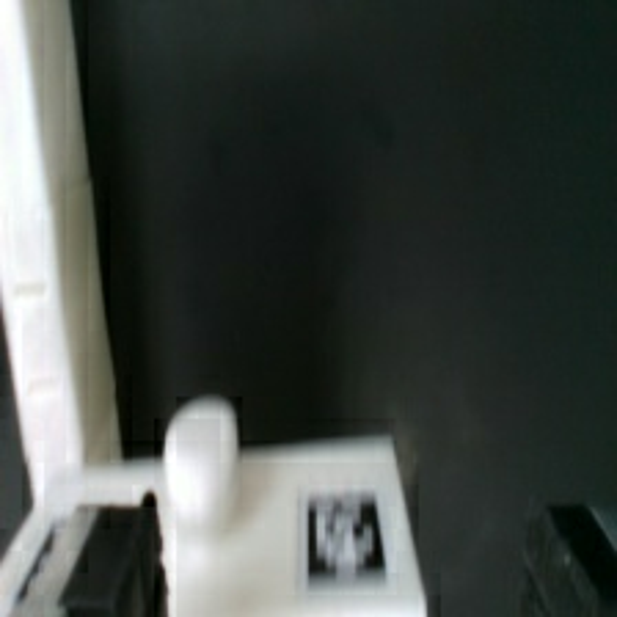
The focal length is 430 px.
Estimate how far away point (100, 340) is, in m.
0.178
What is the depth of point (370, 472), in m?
0.129
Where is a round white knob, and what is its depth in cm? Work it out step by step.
Location: (199, 458)
Opposite edges: (163, 462), (235, 462)
Span in pixels = 235 - 163 = 72 px
Real span: about 1.8 cm
Depth = focal length * real span / span in pixels = 430 * 1.8 / 72 = 10.8 cm
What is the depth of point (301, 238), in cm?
17.8
